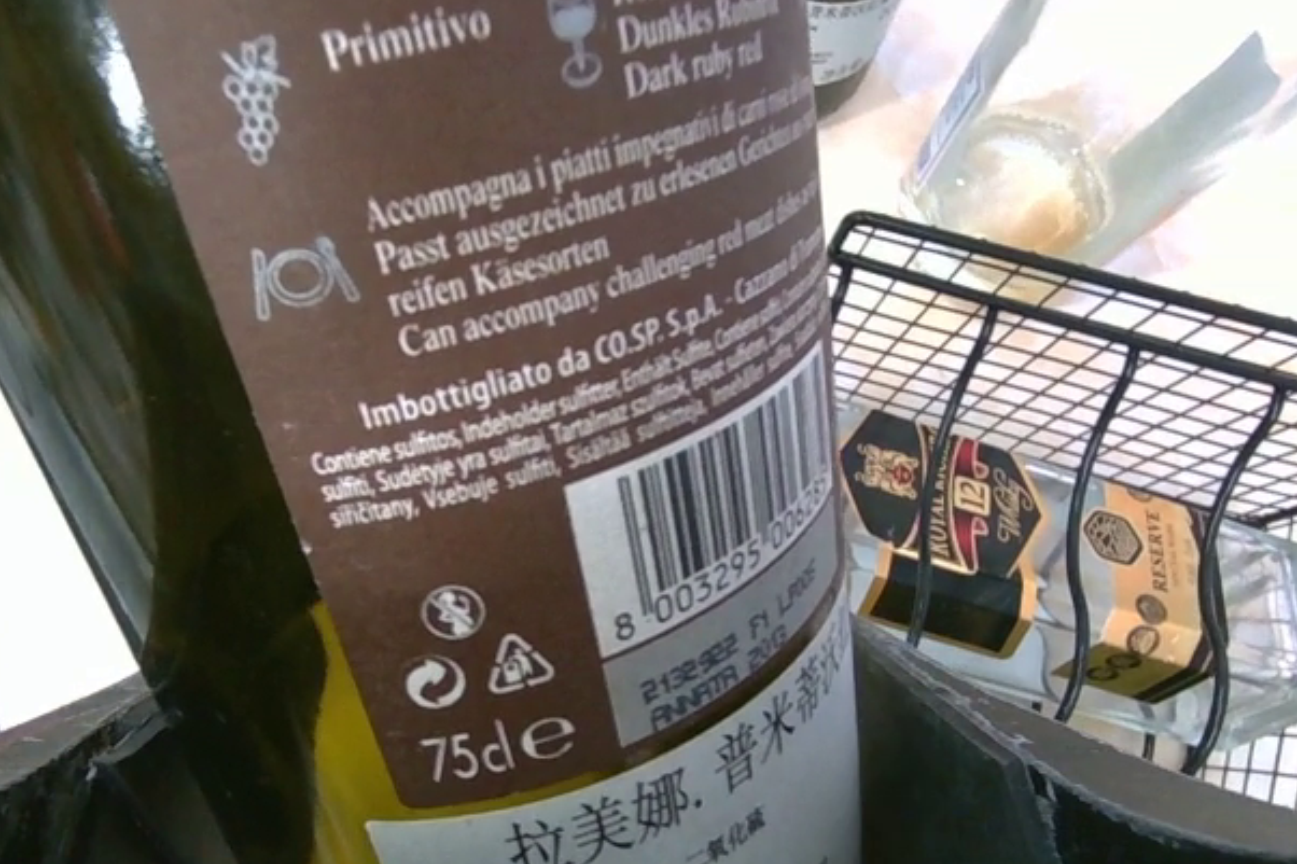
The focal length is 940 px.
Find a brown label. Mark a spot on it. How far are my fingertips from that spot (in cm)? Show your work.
Where the fingertips would meet: at (549, 631), depth ≈ 14.9 cm
Brown label: at (1140, 533), depth ≈ 29.2 cm
Forward = object depth − fingertip depth = 29.2 − 14.9 = 14.3 cm
Right of the fingertips ≈ 18.3 cm
Down from the fingertips ≈ -1.1 cm
Total distance = √(forward² + right² + down²) = √(14.3² + 18.3² + (-1.1)²) = 23.3 cm
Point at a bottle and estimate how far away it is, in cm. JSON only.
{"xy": [380, 242], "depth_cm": 5.9}
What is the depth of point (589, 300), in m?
0.064
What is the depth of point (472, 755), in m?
0.074
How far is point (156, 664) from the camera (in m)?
0.084
